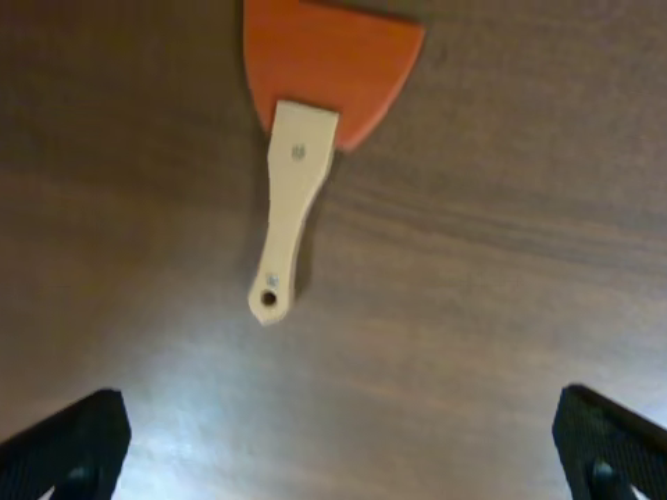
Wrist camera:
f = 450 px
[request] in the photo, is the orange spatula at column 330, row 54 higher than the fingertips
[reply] yes
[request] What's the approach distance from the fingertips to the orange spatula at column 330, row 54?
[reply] 0.191 meters
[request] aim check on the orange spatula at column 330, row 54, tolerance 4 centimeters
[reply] no
